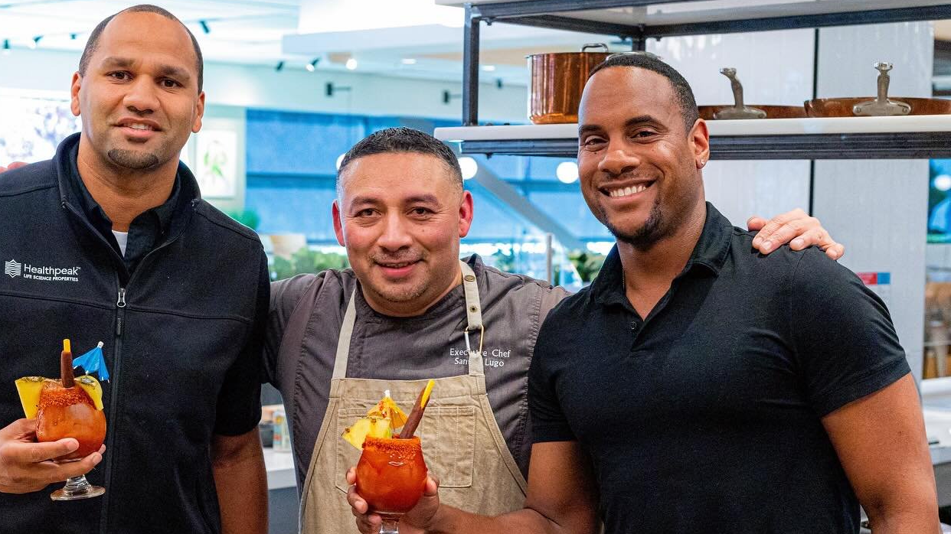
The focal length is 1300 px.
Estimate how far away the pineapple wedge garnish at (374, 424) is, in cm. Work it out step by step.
Edge pixels: (353, 447), (398, 405)
True size ≈ 9.2 cm
Size in pixels = sqrt((398 - 353)^2 + (447 - 405)^2) = 62 px
Distance = focal length * true size / size in pixels = 1300 * 9.2 / 62 = 192.9 cm
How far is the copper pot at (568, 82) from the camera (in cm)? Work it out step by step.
Edge pixels: (528, 55), (609, 55)
True size ≈ 19.2 cm
Size in pixels = 609 - 528 = 81 px
Distance = focal length * true size / size in pixels = 1300 * 19.2 / 81 = 308.1 cm
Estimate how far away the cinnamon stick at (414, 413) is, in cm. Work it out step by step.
Edge pixels: (434, 381), (400, 438)
True size ≈ 9.6 cm
Size in pixels = sqrt((434 - 400)^2 + (438 - 381)^2) = 66 px
Distance = focal length * true size / size in pixels = 1300 * 9.6 / 66 = 189.1 cm
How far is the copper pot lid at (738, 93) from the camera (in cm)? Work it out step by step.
Edge pixels: (698, 108), (804, 109)
True size ≈ 23.3 cm
Size in pixels = sqrt((804 - 698)^2 + (109 - 108)^2) = 106 px
Distance = focal length * true size / size in pixels = 1300 * 23.3 / 106 = 285.8 cm
